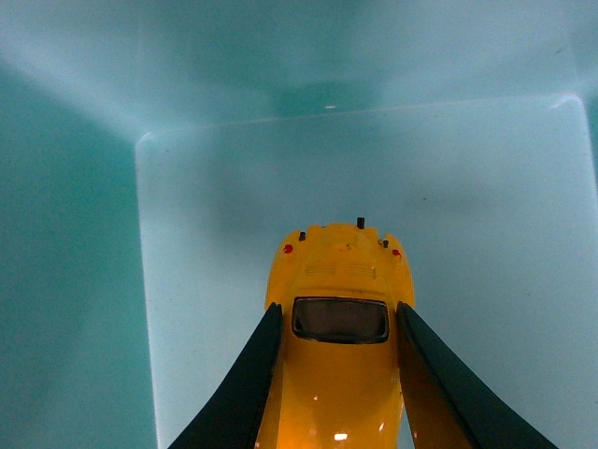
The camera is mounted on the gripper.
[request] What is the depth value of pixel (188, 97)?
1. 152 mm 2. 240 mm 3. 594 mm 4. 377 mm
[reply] 1
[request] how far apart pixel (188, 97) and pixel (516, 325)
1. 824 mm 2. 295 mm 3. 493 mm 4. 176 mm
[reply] 4
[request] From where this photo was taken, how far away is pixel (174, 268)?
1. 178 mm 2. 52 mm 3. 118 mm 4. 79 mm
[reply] 1
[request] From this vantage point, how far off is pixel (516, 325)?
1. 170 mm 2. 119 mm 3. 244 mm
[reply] 1
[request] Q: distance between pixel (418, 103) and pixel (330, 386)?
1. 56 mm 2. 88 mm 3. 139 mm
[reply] 3
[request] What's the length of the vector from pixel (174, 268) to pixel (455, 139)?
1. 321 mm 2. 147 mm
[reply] 2
